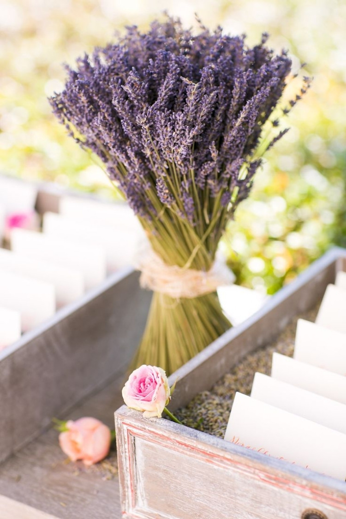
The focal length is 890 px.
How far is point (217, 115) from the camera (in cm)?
70.9
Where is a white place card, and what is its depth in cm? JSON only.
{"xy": [62, 253], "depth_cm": 90.9}
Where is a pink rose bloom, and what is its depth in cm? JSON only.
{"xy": [86, 440], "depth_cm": 77.8}
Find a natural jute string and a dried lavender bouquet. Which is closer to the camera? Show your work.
Natural jute string: at (180, 277), depth ~ 81.2 cm
Dried lavender bouquet: at (177, 160), depth ~ 69.4 cm
Comparison: 69.4 < 81.2
Answer: dried lavender bouquet
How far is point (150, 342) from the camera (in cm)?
85.1
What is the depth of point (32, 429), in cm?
81.9
